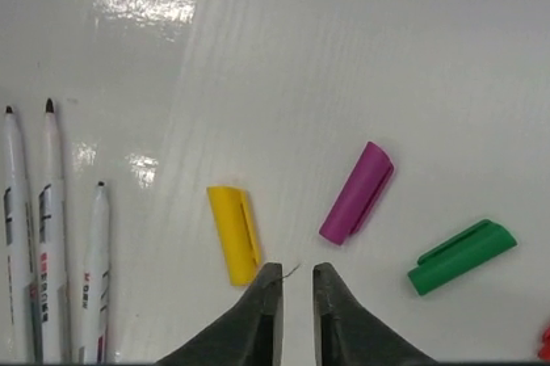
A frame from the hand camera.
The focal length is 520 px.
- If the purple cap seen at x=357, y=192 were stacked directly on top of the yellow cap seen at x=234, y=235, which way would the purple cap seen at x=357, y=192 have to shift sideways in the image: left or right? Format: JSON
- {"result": "left"}
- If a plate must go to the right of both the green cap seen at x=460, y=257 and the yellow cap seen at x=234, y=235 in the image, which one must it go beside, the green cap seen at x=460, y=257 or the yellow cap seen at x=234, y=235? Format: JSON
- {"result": "the green cap"}
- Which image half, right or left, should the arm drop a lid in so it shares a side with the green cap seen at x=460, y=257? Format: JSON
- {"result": "right"}
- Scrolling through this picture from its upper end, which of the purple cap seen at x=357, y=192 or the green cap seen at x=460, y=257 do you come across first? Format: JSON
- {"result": "the purple cap"}
